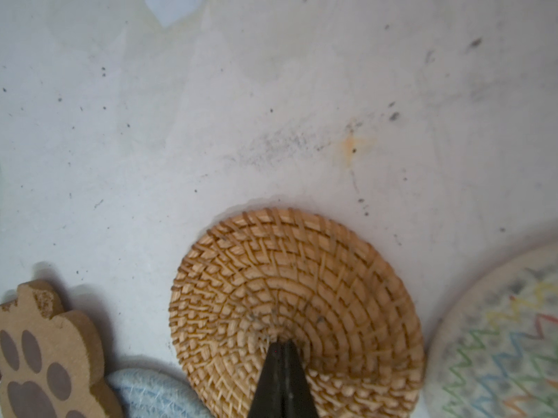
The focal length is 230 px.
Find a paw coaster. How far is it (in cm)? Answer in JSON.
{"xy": [45, 341], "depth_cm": 13.6}
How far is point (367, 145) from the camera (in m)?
0.080
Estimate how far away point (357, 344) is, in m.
0.086
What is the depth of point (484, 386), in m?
0.082
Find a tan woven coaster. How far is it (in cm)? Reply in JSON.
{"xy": [279, 275], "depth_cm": 9.0}
